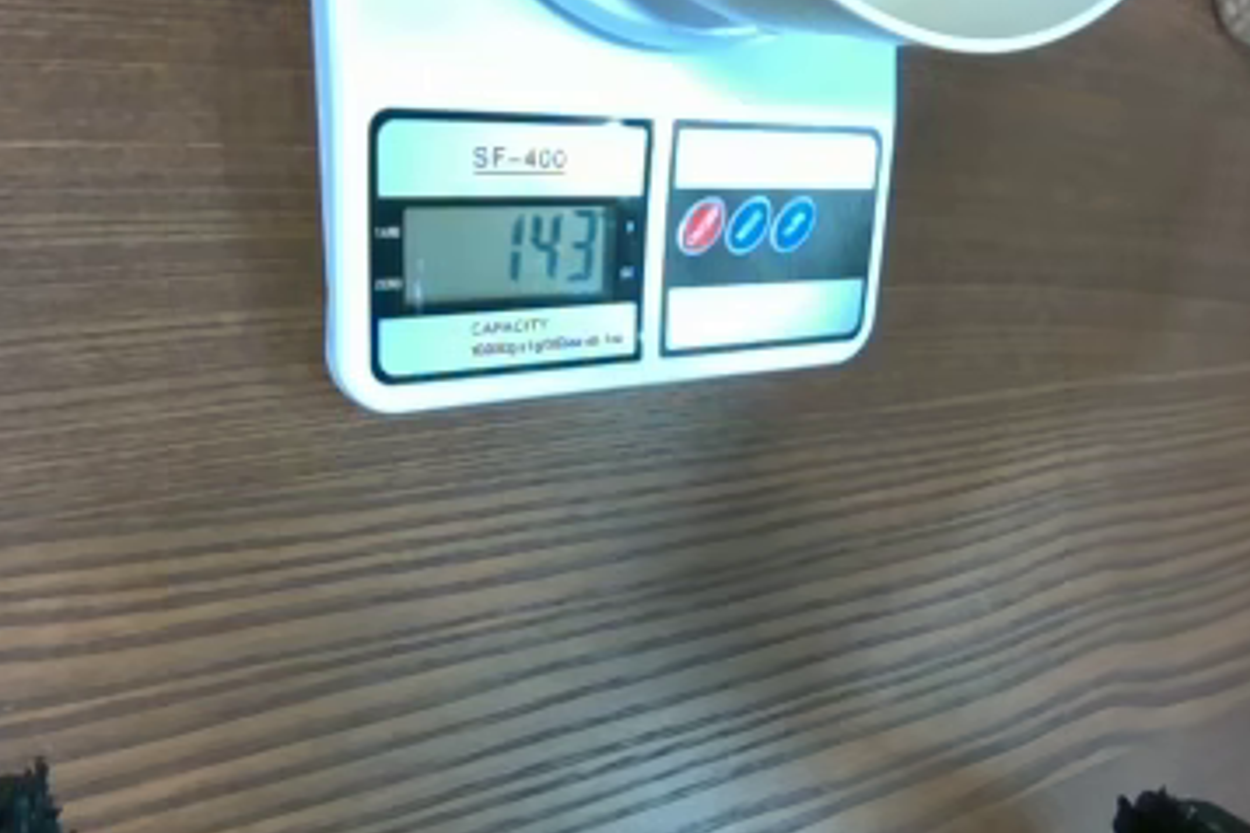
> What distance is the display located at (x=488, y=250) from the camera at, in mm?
About 241 mm.
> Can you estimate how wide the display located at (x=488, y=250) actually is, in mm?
19 mm
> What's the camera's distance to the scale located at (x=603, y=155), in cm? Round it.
That's 25 cm.
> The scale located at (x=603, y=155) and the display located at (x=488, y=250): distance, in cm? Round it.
Roughly 3 cm.
